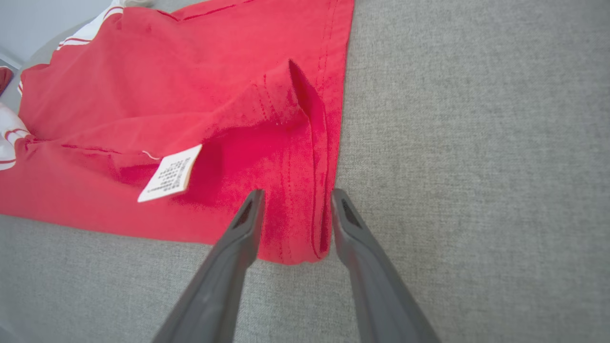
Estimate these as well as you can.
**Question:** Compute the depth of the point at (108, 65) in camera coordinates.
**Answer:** Roughly 218 mm from the viewpoint.

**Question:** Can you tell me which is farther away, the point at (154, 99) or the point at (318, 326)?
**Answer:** That's the point at (154, 99).

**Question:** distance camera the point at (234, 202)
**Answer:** Roughly 141 mm.

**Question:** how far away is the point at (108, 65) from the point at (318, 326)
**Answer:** The distance is about 289 mm.

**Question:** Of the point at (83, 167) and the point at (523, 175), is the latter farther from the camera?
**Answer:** no

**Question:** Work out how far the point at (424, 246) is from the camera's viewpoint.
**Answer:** 96 mm from the camera.

